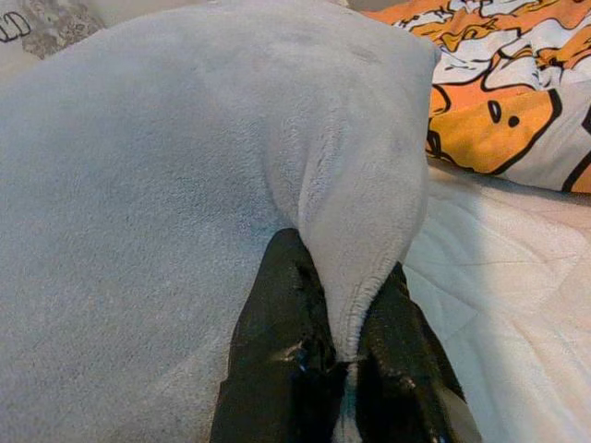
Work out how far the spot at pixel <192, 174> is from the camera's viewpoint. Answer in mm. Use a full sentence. The z-distance from the camera to the spot at pixel <192, 174> is 103 millimetres.
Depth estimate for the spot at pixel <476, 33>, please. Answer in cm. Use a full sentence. The depth of the spot at pixel <476, 33> is 61.0 centimetres.
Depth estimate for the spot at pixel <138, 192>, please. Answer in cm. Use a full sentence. The estimated depth of the spot at pixel <138, 192> from the camera is 9.9 centimetres.
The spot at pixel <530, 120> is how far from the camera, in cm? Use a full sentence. The distance between the lens and the spot at pixel <530, 120> is 29.4 centimetres.
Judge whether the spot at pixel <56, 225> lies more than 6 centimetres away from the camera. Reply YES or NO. YES.
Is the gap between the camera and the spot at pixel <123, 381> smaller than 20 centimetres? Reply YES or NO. YES.
